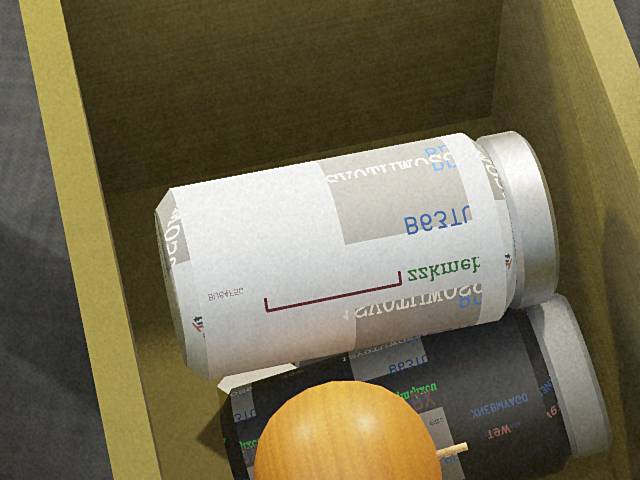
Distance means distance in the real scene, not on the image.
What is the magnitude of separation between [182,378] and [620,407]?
0.588 feet

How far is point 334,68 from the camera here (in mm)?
775

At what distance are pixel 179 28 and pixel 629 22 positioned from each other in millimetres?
237

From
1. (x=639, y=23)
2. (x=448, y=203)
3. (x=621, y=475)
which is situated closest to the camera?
(x=448, y=203)

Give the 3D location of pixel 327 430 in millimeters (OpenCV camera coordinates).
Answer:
(2, 59, 590)

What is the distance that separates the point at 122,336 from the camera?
1.956 feet

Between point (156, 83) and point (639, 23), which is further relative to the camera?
point (639, 23)

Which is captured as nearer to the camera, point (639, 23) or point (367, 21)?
point (367, 21)

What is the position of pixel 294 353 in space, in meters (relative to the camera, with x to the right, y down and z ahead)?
(-0.008, 0.038, 0.630)

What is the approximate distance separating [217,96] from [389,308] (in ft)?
0.591

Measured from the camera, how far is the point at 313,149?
823mm

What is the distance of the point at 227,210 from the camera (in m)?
0.619

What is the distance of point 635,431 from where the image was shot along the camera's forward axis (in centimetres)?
69.8

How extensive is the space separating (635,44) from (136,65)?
24.3cm

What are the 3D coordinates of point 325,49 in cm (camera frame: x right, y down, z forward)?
(0.2, -7.6, 76.2)

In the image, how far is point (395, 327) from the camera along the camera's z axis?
63.2 cm

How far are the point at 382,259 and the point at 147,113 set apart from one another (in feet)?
0.612

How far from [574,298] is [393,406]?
0.170 meters

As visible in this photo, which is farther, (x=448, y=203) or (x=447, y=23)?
(x=447, y=23)

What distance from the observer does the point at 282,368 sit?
752 millimetres

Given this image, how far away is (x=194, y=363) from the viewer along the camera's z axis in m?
0.627

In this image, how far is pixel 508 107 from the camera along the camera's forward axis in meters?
0.795

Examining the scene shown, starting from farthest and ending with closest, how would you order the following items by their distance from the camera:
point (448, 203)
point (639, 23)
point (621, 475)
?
point (639, 23) → point (621, 475) → point (448, 203)
